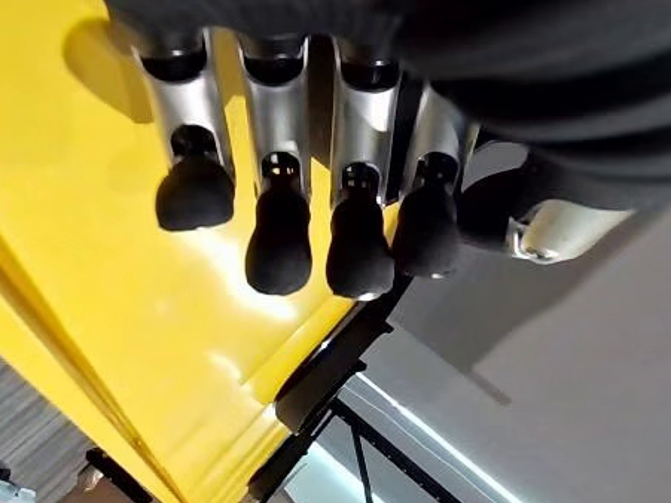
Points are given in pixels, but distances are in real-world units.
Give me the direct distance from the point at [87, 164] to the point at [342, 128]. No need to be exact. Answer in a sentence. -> It's about 8 cm.
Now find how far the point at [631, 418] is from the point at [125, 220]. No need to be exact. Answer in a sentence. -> The distance is about 127 cm.
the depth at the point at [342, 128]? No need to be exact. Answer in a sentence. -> It's about 12 cm away.
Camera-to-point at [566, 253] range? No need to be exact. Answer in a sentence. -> I'd say 10 cm.
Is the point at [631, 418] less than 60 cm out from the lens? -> no
